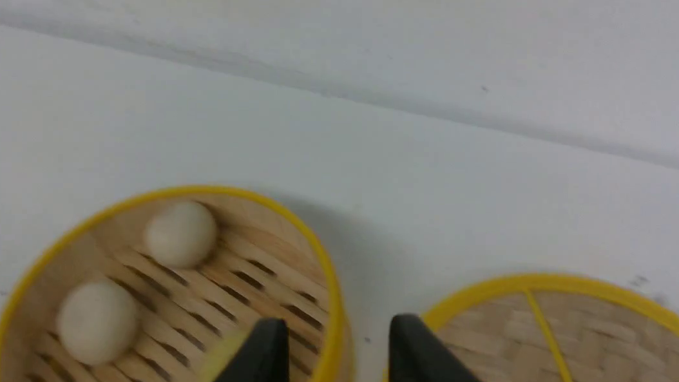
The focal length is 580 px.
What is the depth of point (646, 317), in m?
0.367
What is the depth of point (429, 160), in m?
0.529
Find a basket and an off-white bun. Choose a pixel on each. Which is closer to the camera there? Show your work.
Basket: pixel (267, 276), depth: about 42.5 cm
Off-white bun: pixel (98, 318), depth: about 37.6 cm
Comparison: 37.6 < 42.5
Closer: off-white bun
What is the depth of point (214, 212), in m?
0.450
